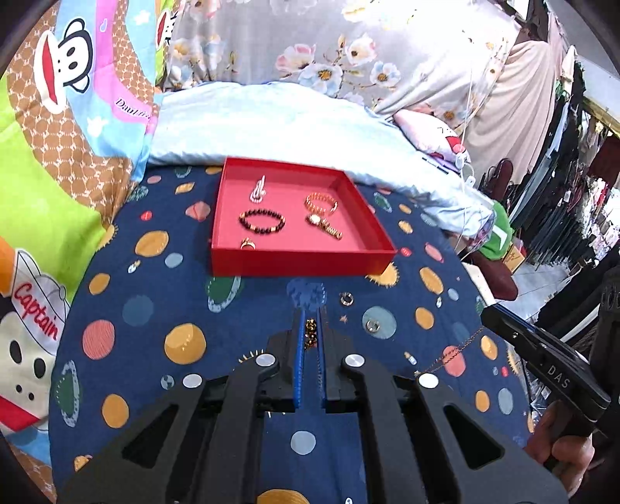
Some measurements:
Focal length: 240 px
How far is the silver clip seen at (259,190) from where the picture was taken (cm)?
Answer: It's 40 cm away.
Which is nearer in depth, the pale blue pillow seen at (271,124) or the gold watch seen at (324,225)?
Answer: The gold watch is the nearer one.
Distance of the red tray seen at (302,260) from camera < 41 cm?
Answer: yes
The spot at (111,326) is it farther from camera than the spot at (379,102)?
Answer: no
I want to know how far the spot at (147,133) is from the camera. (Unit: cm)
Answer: 39 cm from the camera.
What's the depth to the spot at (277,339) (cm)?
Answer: 10 cm or so.
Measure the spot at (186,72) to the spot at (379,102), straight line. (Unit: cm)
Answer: About 103 cm, straight-line.
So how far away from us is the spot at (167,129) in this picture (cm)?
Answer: I'd estimate 45 cm.
